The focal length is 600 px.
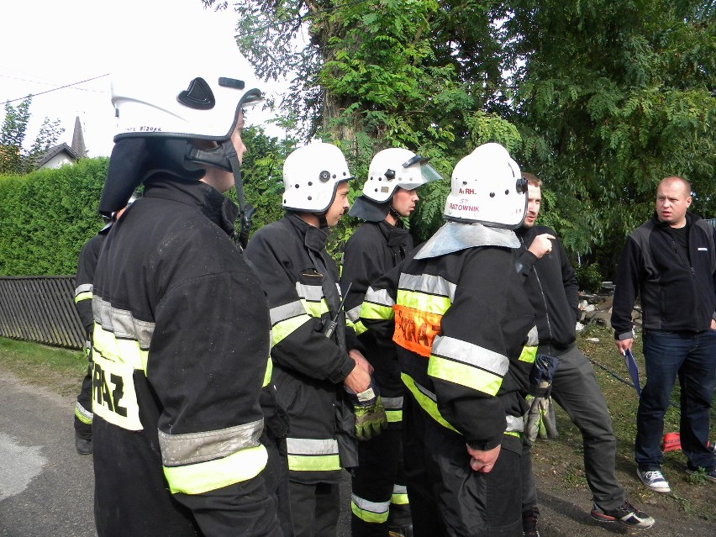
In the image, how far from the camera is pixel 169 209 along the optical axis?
62.9 inches

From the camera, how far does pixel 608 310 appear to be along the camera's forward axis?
10406mm

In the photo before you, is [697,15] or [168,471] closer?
[168,471]

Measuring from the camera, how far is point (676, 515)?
4.02 m

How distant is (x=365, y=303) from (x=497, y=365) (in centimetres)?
105

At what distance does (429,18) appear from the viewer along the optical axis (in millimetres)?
7664

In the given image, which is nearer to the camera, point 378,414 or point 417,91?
point 378,414

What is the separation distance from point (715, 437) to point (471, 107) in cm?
438

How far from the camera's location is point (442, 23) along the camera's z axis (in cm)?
790

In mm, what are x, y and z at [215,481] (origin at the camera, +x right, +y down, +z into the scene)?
(-348, 522, 1465)

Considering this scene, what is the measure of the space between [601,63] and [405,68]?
9.64 feet

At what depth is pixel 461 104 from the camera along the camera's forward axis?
22.9 ft

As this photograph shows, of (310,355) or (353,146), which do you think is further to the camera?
(353,146)

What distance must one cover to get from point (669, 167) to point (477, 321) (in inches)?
262

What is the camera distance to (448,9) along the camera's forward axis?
308 inches

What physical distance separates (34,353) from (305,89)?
5921 millimetres

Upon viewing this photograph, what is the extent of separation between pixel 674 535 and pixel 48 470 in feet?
15.6

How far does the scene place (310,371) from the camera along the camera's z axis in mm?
2838

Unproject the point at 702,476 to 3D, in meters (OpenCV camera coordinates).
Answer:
(2.55, 1.54, 4.44)

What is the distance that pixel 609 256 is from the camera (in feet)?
42.6

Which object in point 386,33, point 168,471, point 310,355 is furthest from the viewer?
point 386,33

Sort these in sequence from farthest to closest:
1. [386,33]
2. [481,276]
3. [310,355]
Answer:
1. [386,33]
2. [310,355]
3. [481,276]

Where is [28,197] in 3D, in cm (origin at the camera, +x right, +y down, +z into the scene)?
(-627, -135, 1142)
